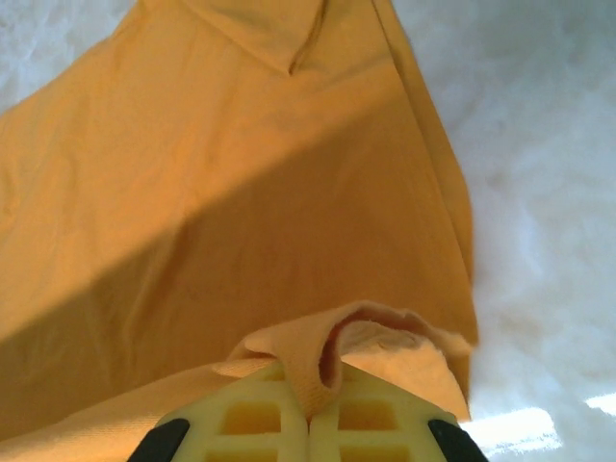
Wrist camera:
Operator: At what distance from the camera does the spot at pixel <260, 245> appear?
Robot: Approximately 26.7 cm.
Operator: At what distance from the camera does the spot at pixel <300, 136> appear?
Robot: Approximately 25.7 cm.
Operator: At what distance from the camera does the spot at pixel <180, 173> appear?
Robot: Approximately 29.4 cm.
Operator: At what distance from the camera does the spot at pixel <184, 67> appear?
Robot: Approximately 29.1 cm.
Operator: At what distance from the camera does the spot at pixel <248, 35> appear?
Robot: Approximately 26.8 cm.
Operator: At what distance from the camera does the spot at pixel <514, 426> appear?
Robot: Approximately 21.4 cm.
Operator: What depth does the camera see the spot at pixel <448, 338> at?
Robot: Approximately 21.5 cm.
